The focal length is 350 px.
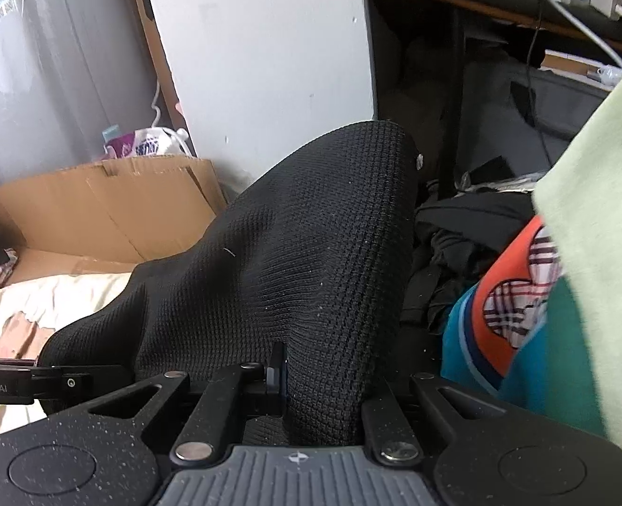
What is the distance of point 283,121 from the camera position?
1.291 ft

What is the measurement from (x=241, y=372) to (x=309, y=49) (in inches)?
13.50

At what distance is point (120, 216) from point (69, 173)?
141mm

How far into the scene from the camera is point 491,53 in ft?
1.440

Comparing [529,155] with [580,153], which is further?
[529,155]

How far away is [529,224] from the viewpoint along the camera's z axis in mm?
190

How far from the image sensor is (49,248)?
0.743 m

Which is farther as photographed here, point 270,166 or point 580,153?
point 270,166

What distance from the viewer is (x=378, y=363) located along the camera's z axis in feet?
0.275

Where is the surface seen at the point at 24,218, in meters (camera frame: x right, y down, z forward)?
(-0.760, -0.103, 0.703)

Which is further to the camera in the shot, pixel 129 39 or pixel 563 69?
pixel 129 39

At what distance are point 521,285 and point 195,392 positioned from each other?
19.8 cm

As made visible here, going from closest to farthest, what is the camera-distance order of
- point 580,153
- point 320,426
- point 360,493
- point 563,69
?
point 360,493
point 320,426
point 580,153
point 563,69

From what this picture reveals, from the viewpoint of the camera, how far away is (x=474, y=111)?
1.576ft

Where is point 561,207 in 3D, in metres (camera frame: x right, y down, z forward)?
(0.116, -0.022, 0.132)

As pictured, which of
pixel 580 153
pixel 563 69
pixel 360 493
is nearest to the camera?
pixel 360 493

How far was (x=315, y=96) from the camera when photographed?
14.35 inches

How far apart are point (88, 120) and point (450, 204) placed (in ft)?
2.156

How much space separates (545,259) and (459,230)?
16.0 cm

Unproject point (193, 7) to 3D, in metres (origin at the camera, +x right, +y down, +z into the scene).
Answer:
(-0.127, -0.273, 0.303)

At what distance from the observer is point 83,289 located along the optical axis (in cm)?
55.4

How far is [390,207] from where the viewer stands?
9.5cm

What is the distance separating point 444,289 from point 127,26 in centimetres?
76.6
